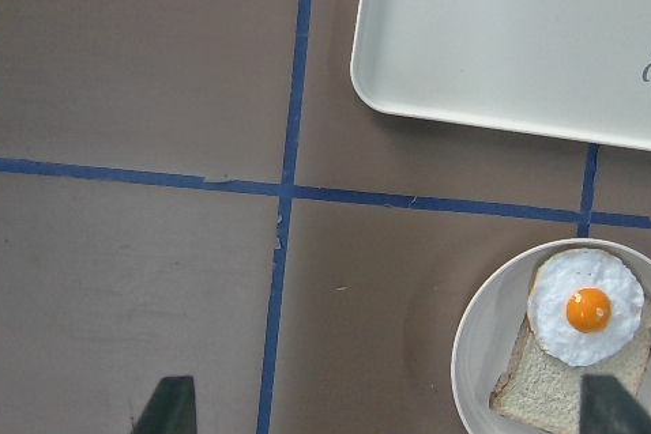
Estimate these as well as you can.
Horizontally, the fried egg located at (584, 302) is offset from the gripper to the right.
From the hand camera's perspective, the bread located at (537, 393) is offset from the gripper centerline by 15.9 cm down.
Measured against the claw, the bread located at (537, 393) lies right.
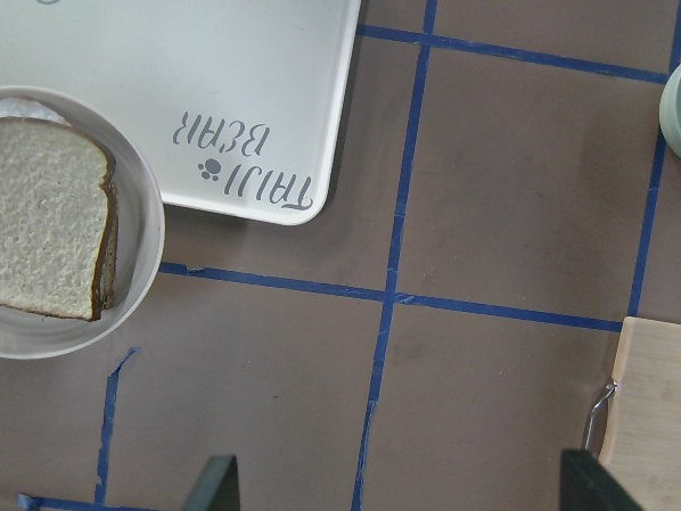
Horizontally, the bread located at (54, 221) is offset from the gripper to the left.
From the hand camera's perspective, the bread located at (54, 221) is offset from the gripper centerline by 7.1 cm up.
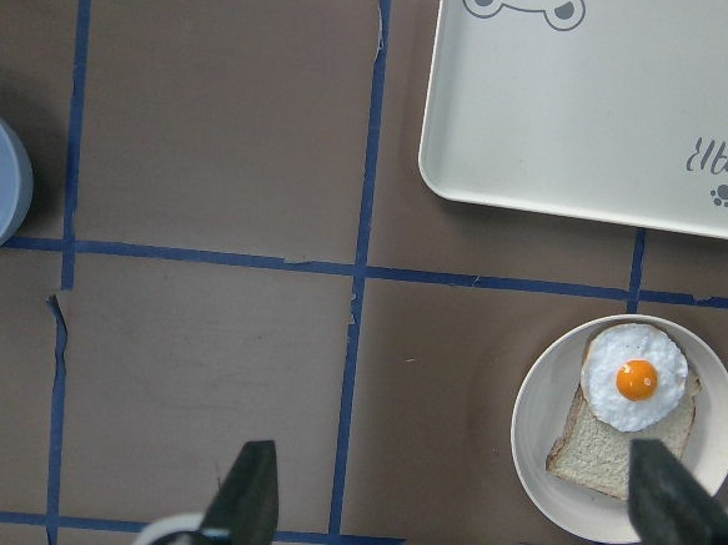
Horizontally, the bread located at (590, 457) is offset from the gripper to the right.
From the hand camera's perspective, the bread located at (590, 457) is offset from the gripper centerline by 15.9 cm down.
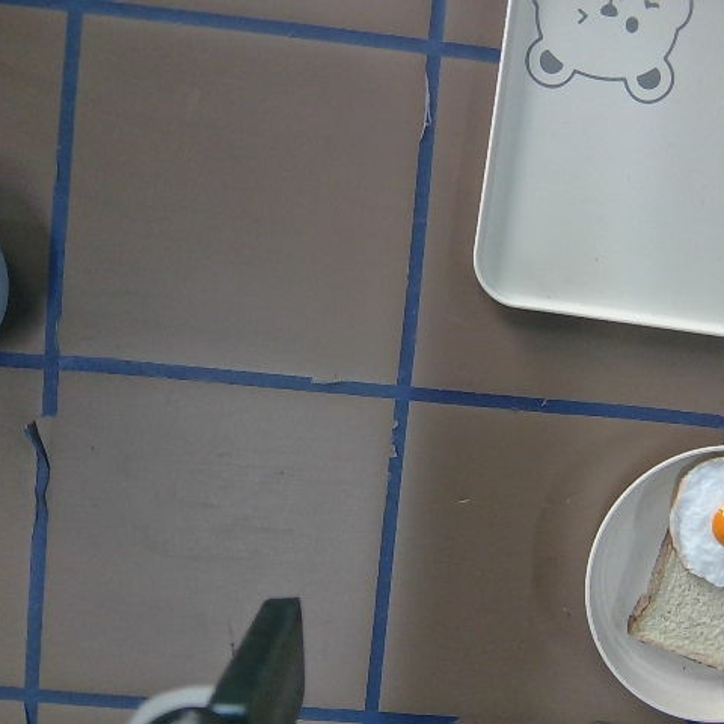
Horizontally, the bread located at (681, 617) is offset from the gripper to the right.
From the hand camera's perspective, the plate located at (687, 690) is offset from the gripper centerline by 21.8 cm down.
